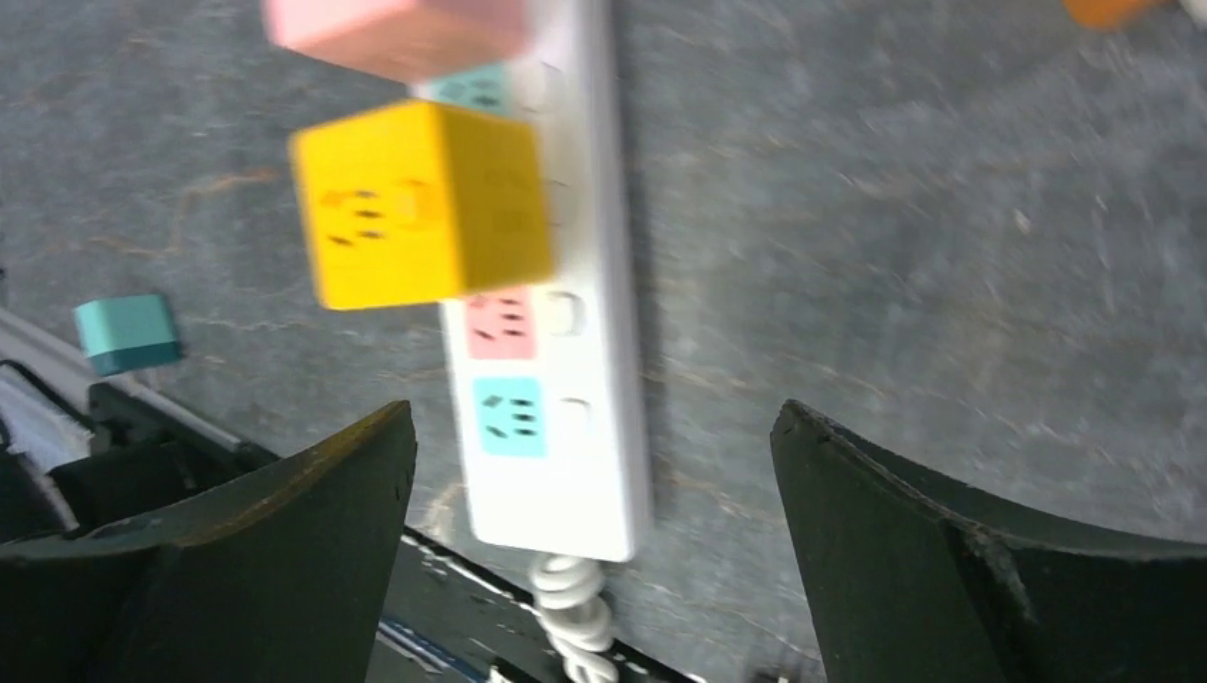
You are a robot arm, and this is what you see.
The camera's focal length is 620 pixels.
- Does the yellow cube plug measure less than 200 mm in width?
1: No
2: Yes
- 2
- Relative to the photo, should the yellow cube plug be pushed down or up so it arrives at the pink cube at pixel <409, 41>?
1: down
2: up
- 2
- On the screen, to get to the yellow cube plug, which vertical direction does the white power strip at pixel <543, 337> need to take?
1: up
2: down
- 1
